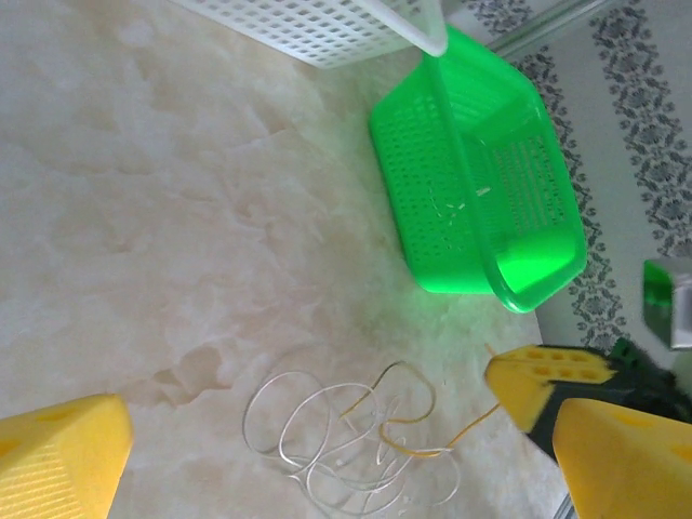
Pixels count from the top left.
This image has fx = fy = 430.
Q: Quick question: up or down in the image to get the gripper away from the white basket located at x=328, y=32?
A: down
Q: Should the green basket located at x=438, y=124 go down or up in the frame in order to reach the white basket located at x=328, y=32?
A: up
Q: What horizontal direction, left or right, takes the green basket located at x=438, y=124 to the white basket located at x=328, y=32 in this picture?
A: left
